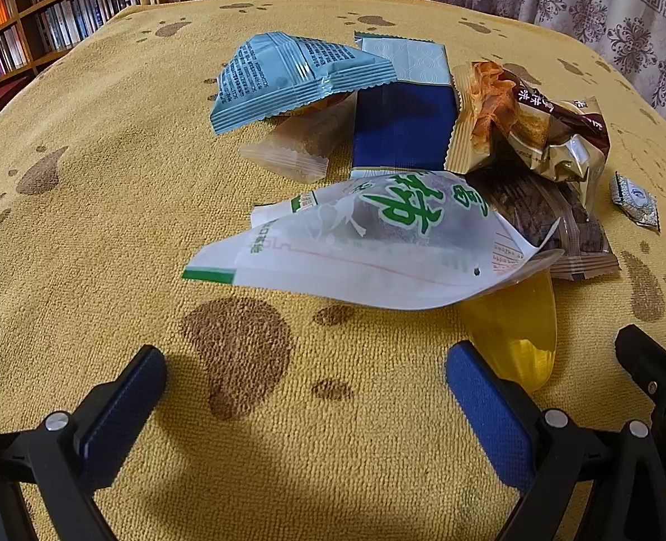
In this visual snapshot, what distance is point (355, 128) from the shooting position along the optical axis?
153 millimetres

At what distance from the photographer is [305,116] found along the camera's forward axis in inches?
6.17

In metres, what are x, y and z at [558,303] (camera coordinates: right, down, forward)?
(0.099, 0.016, 0.127)

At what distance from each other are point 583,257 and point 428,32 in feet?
0.98

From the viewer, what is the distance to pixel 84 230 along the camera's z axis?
0.434 ft

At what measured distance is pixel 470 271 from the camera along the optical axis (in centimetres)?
9.2

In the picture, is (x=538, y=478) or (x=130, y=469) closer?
(x=538, y=478)

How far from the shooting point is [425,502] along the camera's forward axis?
8.8 cm

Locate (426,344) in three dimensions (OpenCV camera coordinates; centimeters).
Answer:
(3.3, 2.7, 11.8)

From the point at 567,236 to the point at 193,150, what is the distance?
0.19 metres

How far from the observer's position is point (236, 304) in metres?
0.12

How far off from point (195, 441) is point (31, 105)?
1.014ft

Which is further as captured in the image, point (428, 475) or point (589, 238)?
point (589, 238)

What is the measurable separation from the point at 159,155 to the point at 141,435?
14.3 centimetres

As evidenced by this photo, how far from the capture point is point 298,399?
0.347ft

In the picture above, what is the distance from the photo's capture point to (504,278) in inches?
3.56

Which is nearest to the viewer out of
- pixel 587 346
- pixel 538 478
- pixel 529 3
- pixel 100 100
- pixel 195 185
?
pixel 538 478

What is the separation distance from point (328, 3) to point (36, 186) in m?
0.39

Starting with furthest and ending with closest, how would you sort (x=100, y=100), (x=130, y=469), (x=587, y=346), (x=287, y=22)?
1. (x=287, y=22)
2. (x=100, y=100)
3. (x=587, y=346)
4. (x=130, y=469)

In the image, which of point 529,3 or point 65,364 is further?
point 529,3

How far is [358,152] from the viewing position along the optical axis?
14.7 cm

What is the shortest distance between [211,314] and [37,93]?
0.971 feet

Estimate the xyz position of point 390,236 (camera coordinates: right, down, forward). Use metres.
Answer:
(0.016, -0.009, 0.093)
